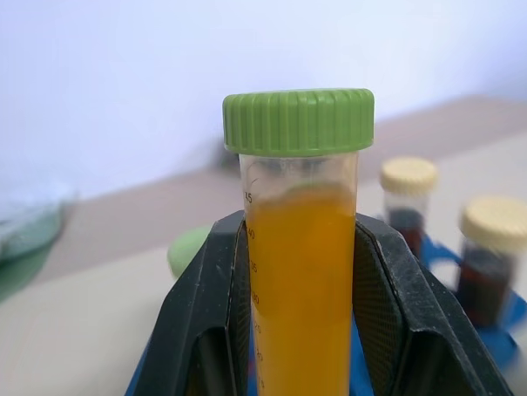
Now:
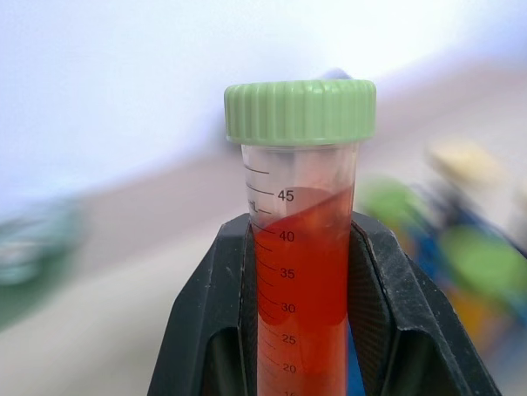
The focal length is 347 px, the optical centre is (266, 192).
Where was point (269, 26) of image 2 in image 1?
[270, 67]
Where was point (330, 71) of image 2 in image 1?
hidden
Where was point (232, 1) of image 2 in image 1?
[234, 43]
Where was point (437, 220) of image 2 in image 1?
hidden
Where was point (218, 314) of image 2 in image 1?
on the gripper
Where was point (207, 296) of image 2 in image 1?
on the gripper
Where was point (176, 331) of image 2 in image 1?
on the gripper
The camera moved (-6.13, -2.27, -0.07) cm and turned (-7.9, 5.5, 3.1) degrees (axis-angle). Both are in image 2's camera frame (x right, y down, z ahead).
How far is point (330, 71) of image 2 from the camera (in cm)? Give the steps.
In image 1: hidden, so can't triangulate
Depth ≈ 61.1 cm
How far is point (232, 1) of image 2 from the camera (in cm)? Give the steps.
In image 1: (234, 43)
Lens distortion: small
Without the rotation = (234, 43) rotated by (7.9, -5.5, -3.1) degrees = (186, -17)
Disparity in x = 186 - 232 = -46 px
Pixels from centre = 186 - 266 = -80 px
Depth = (focal length * move right - pixels from centre * move ahead) / disparity = (347 * (-6.13) - (-80) * (-0.07)) / (-46) = (-2127.11 - 5.6) / (-46) = -2132.71 / (-46) = 46.4 cm
